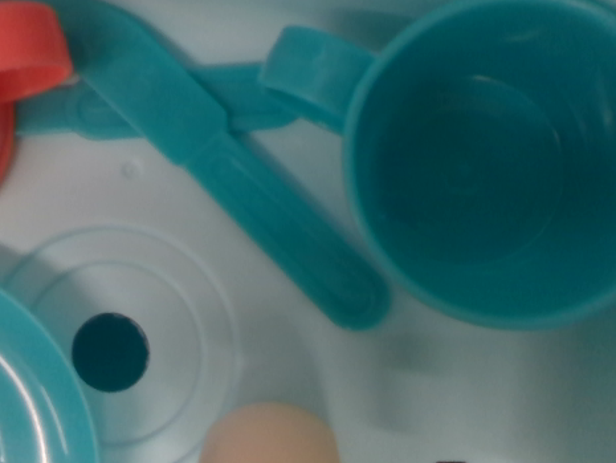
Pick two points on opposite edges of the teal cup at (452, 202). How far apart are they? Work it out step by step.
Actual size ≈ 5.3 cm
Endpoints: (452, 1), (452, 315)
Size in the image = 315 - 1 = 314 px
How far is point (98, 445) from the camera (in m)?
0.18
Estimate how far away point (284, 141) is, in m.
0.18
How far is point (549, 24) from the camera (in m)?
0.14
